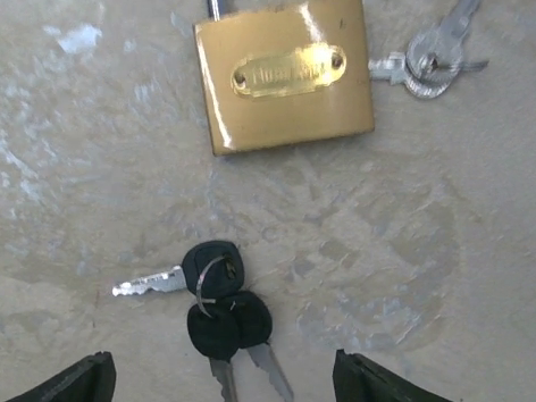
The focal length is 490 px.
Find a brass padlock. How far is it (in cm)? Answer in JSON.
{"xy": [284, 56], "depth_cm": 16.4}
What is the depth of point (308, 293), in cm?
19.8
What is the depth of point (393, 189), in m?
0.187
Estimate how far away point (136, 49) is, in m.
0.181
